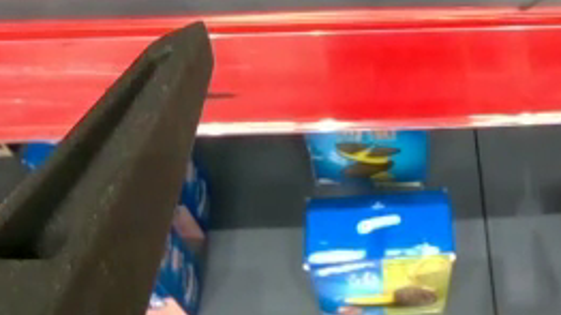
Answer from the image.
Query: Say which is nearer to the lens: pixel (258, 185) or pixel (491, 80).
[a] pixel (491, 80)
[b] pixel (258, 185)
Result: a
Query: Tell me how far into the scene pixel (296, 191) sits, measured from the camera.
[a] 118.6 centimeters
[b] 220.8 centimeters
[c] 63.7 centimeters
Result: c
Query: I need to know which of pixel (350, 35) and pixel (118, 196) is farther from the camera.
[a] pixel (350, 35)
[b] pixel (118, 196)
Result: a
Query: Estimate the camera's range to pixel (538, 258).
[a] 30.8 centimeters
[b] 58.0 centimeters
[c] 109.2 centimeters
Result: b
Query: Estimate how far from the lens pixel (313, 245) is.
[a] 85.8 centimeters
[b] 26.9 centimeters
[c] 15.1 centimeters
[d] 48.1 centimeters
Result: d
